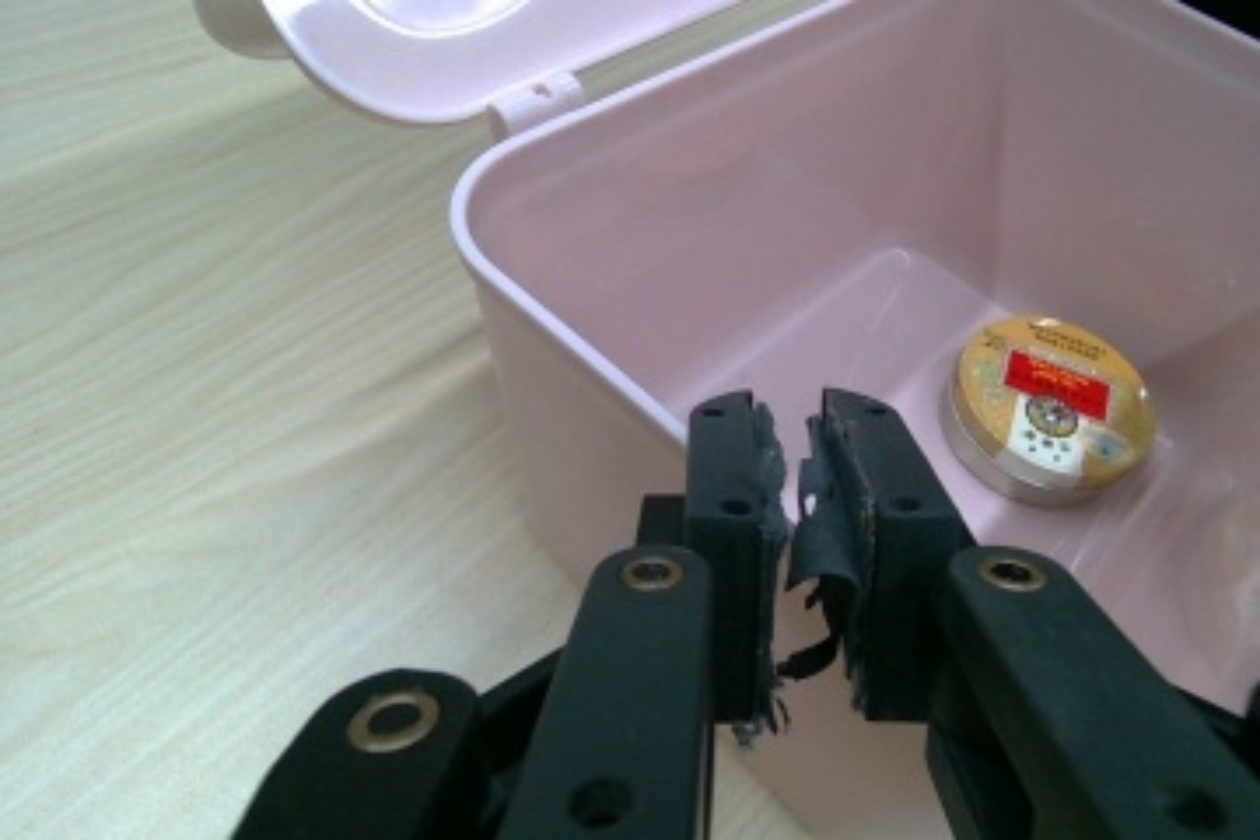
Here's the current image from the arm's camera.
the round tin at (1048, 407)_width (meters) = 0.07
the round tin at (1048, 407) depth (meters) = 0.26
